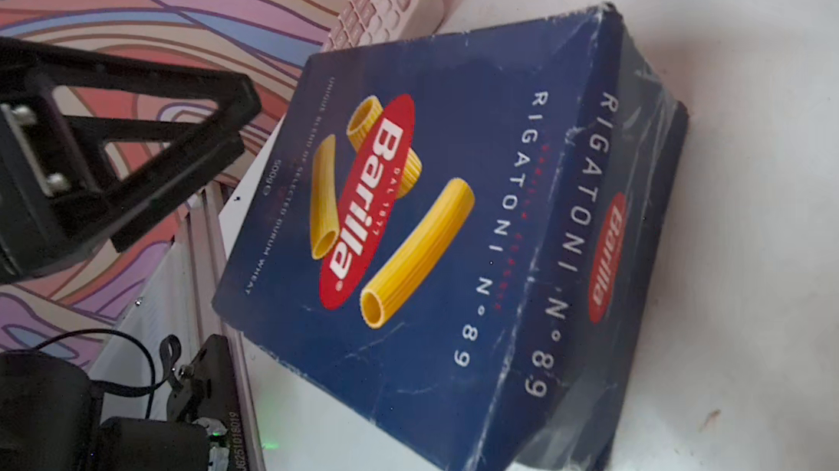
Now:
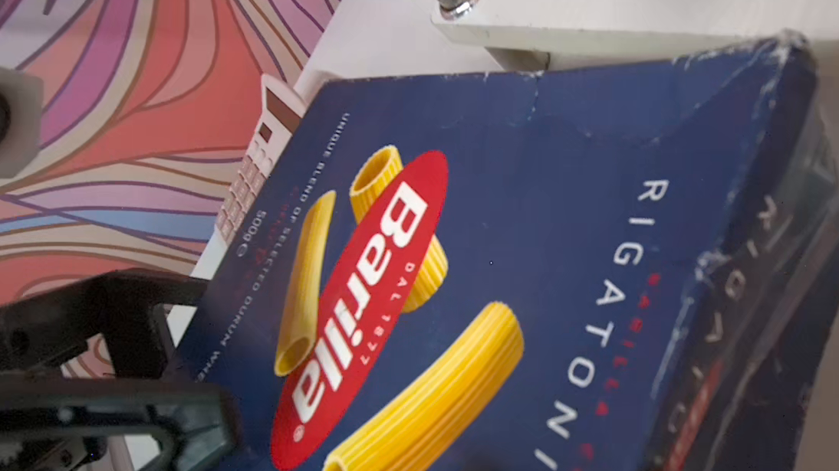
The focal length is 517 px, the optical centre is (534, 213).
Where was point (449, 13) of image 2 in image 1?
out of view
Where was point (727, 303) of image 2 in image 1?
moved
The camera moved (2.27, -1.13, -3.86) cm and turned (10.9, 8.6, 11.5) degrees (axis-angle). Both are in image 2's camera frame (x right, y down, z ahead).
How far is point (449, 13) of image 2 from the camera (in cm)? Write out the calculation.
Match in image 1: out of view, so can't triangulate
Estimated depth ≈ 26.4 cm
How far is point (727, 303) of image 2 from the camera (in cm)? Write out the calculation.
Match in image 1: it moved, so can't triangulate
Estimated depth ≈ 8.3 cm
